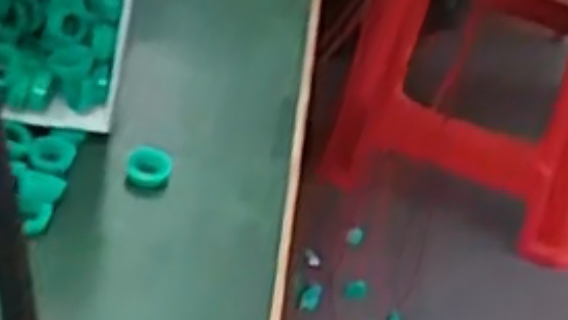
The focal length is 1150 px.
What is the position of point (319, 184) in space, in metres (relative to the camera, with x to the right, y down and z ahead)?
(0.042, 0.030, 1.386)

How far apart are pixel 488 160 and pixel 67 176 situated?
0.946 metres

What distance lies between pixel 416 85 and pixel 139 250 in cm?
109.1

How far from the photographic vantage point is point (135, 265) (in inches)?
20.81

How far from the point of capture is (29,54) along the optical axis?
22.56 inches

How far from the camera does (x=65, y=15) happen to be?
1.869 ft

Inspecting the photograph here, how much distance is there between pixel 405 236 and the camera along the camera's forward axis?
1421 millimetres

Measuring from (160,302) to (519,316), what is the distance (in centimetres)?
108.3

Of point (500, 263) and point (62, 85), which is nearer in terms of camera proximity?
point (62, 85)

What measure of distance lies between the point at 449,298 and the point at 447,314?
2.5 cm

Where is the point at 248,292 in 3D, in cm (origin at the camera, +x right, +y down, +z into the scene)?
(-1.6, 6.1, 53.2)

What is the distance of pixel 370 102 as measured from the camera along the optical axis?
134.9 cm

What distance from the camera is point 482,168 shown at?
56.61 inches

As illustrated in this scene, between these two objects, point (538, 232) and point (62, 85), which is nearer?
point (62, 85)

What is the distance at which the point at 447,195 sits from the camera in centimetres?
143.8

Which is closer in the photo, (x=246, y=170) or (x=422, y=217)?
(x=246, y=170)

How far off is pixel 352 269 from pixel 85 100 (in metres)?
0.842

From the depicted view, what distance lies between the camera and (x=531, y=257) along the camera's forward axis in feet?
4.951

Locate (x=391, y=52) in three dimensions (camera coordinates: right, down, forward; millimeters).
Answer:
(120, -121, 1292)

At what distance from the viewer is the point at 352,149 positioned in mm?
1387

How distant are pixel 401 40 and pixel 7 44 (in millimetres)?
778
